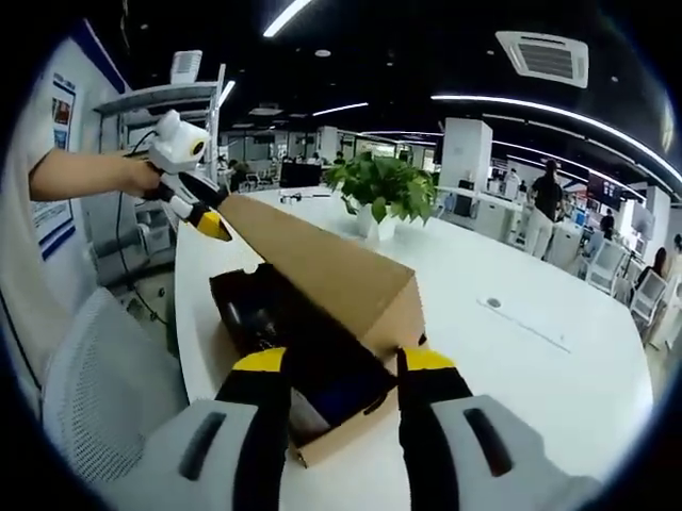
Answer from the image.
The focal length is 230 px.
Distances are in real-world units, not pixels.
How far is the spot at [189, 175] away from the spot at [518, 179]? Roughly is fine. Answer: Around 594 cm.
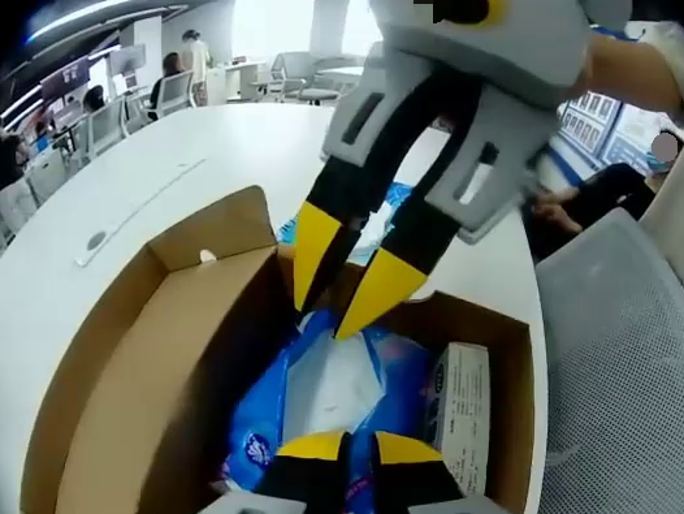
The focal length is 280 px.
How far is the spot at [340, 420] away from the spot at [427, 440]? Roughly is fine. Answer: Around 5 cm.
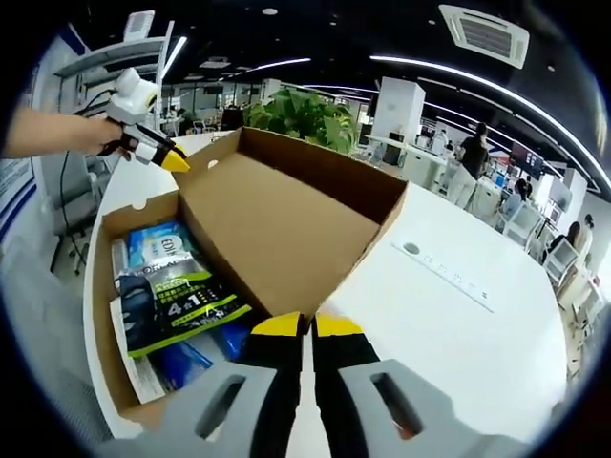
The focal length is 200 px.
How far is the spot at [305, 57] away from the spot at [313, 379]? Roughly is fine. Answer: Around 606 cm.
